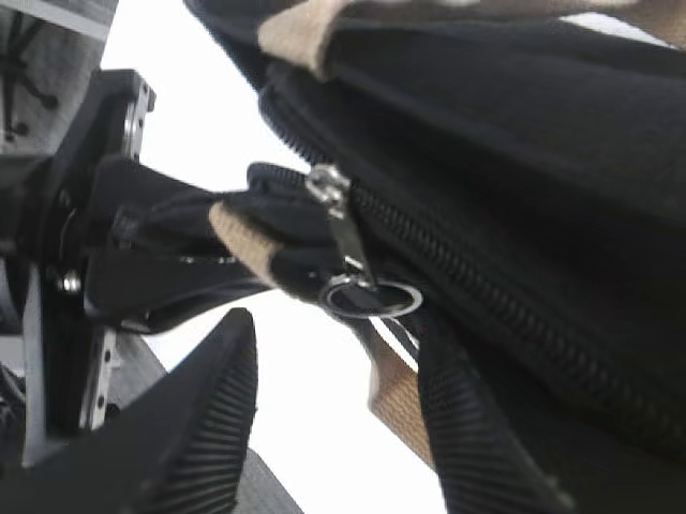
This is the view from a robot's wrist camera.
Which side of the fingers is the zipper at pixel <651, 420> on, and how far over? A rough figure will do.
right: 40mm

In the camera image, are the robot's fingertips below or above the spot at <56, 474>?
above

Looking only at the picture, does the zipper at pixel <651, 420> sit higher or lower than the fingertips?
lower

